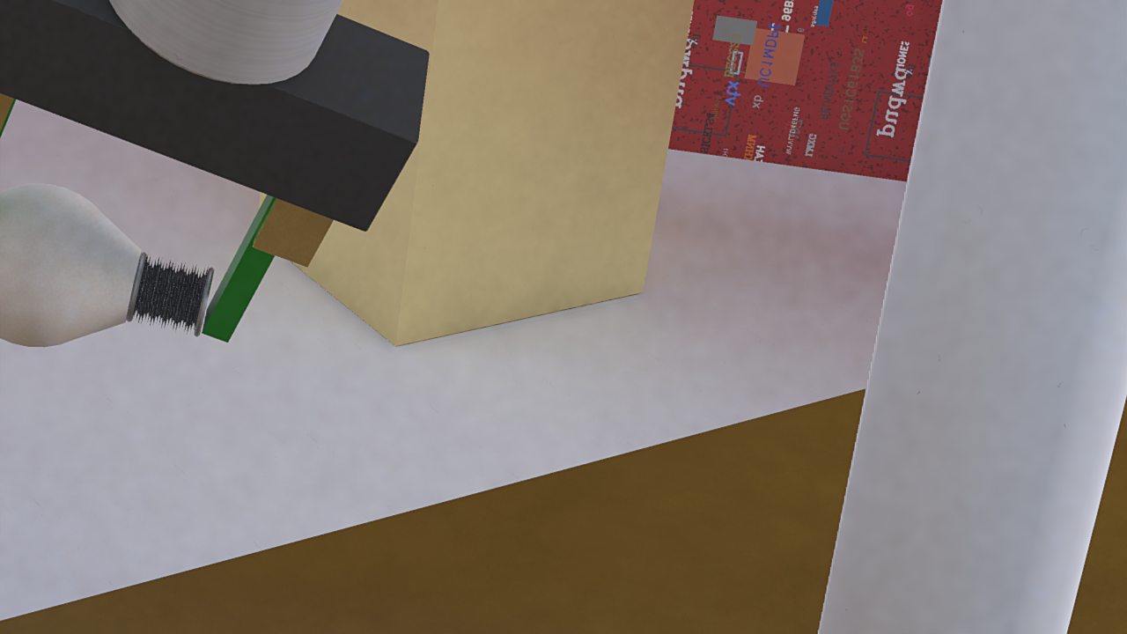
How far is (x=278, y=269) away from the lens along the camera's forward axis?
9.334 ft

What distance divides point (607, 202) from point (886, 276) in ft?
1.518

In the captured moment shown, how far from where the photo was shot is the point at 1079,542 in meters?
0.640

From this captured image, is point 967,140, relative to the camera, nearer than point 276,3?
Yes

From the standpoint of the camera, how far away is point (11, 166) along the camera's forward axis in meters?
2.995

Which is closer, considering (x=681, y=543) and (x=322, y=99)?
(x=322, y=99)

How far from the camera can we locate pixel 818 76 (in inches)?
130.22

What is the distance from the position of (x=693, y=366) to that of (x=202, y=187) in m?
0.702

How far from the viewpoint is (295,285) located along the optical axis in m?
2.812

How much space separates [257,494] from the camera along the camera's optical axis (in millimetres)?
2386

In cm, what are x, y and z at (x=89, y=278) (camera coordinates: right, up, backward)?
(-16.1, 1.3, -79.7)

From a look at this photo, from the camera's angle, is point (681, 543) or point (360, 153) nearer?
point (360, 153)

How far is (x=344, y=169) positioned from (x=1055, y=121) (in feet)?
0.852

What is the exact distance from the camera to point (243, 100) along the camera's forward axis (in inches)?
28.83

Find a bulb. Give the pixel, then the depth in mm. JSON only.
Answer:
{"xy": [81, 272], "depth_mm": 795}

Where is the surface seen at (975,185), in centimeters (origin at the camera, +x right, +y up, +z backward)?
(10.3, 3.3, -58.8)

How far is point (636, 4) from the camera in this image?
8.844ft

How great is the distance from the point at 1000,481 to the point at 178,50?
277 millimetres
